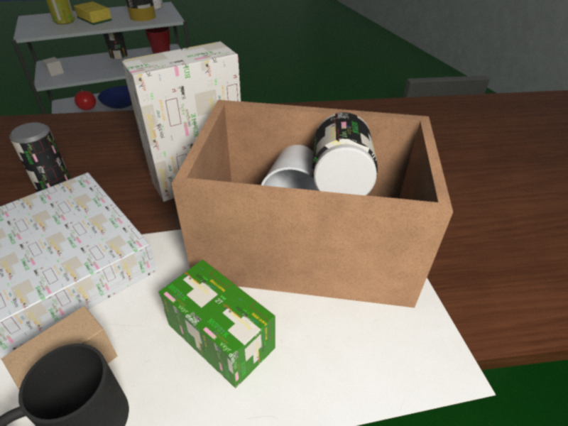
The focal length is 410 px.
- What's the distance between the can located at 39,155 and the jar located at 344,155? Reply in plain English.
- I'd say 0.445 meters.
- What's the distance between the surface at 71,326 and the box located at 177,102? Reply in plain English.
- I'd say 0.329 meters.
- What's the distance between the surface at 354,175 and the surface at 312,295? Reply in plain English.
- I'd say 0.175 meters.
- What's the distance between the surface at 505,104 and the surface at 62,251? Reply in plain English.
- I'd say 0.967 meters.
